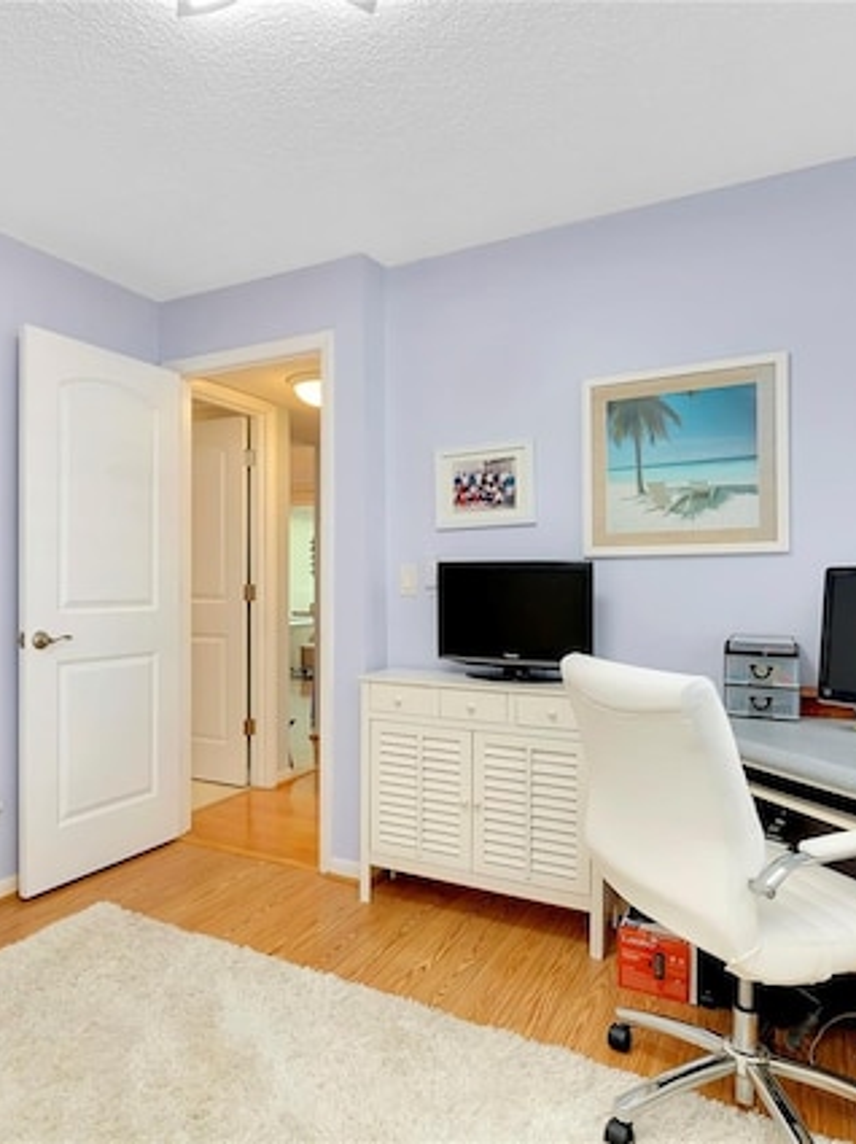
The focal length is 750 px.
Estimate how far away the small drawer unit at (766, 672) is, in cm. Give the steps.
Endpoints: (762, 635), (762, 719)
Physical size ~ 25.2 cm
Size in the image = 719 - 635 = 84 px
Depth = focal length * physical size / size in the image = 750 * 25.2 / 84 = 225.0 cm
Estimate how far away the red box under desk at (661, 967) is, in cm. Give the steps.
Endpoints: (655, 924), (655, 999)
Physical size ~ 21.4 cm
Size in the image = 999 - 924 = 75 px
Depth = focal length * physical size / size in the image = 750 * 21.4 / 75 = 214.0 cm
